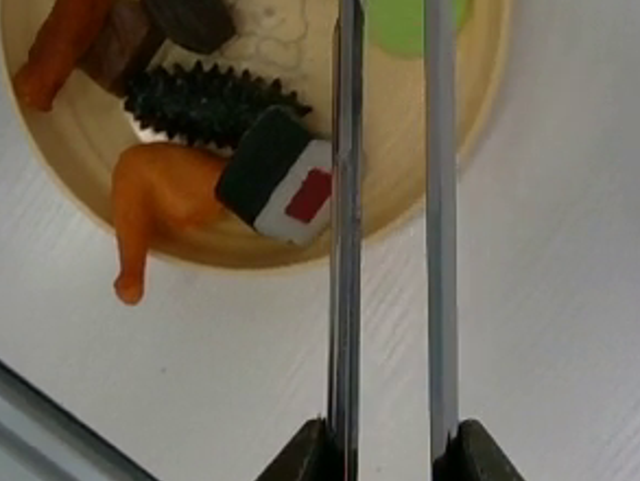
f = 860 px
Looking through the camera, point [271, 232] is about 31.6 cm away.
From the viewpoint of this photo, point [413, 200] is 32.1 cm away.
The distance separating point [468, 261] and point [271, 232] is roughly 8.1 cm.
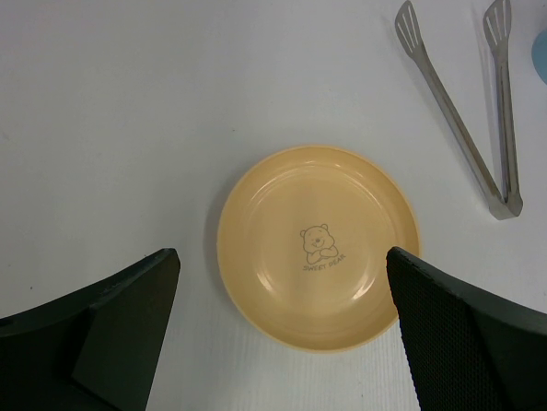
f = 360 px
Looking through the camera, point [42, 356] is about 7.1 cm away.
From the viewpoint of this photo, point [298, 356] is 34.0 cm away.
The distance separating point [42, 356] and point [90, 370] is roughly 1.9 cm.
